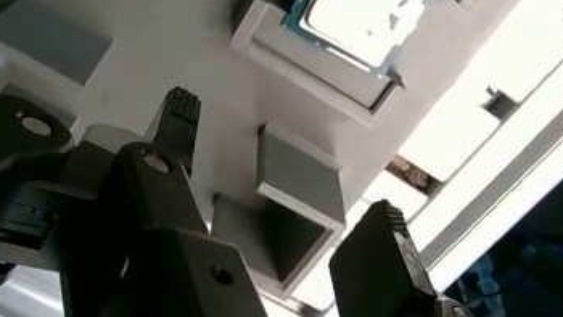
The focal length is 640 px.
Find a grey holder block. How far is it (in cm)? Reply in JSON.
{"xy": [259, 37], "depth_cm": 20.5}
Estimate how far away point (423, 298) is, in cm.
12.6
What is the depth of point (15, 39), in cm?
18.5
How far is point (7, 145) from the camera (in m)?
0.101
